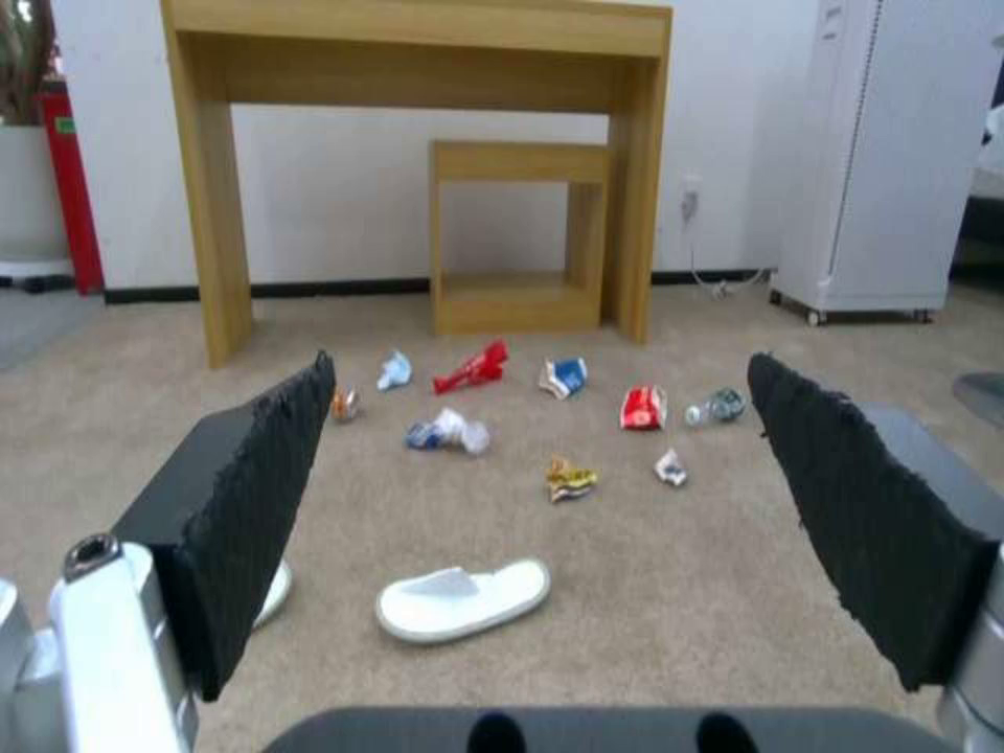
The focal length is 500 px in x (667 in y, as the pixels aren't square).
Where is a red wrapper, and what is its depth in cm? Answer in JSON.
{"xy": [643, 411], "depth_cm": 119.4}
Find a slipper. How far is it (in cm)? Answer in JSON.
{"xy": [445, 605], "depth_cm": 71.6}
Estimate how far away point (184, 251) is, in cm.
190.9
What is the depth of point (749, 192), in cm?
229.8
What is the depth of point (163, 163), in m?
1.826
